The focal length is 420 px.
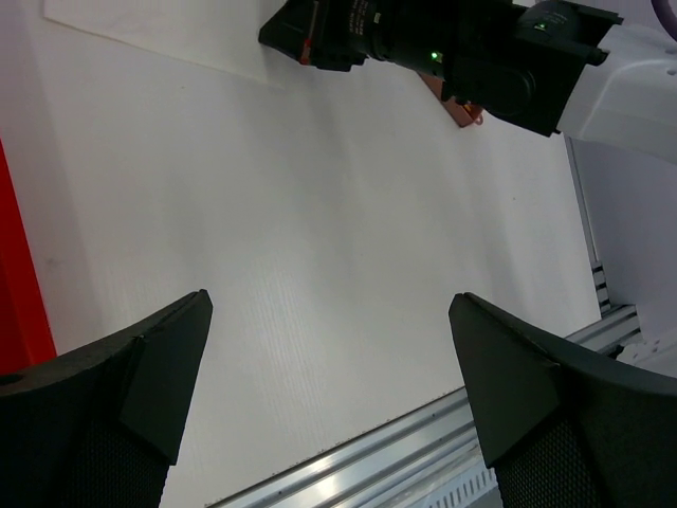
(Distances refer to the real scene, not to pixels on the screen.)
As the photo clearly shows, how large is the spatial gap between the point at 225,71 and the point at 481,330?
0.365 metres

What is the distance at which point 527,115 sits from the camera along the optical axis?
0.277 meters

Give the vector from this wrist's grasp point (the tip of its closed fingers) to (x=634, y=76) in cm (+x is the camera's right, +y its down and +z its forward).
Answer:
(17.3, -12.1, 8.7)

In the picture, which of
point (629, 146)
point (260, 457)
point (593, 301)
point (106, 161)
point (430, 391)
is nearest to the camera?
point (629, 146)

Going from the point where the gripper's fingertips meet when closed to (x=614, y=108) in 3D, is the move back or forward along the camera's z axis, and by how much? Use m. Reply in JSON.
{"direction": "forward", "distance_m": 0.101}

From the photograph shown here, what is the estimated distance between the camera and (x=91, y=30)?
33.7 cm

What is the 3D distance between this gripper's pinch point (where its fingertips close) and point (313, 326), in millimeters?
266

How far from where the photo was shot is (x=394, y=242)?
47.3cm

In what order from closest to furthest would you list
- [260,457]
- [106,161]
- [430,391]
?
[106,161]
[260,457]
[430,391]

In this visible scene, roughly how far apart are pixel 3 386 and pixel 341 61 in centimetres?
36.6

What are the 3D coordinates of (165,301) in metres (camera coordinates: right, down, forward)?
(-0.144, 0.037, 0.343)

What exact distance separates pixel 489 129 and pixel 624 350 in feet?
1.469

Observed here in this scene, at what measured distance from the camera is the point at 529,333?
0.106 meters

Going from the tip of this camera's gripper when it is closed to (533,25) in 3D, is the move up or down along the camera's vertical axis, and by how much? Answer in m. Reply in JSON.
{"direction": "up", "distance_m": 0.164}

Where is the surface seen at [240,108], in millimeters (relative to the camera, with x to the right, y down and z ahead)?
(-95, -141, 396)

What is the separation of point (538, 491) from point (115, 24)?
427mm

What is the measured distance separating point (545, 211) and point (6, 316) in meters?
0.649

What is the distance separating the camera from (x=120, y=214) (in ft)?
1.090

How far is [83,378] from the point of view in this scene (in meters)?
0.078

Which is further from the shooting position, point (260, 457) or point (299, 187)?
point (299, 187)

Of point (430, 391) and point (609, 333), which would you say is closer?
point (430, 391)

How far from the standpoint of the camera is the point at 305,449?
391mm

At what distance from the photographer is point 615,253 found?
0.743 meters

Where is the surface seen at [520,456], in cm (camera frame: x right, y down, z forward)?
(4.4, 4.9, 10.0)

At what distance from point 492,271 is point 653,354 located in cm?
42.0

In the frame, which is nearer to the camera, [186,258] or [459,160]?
[186,258]

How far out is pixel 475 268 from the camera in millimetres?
537
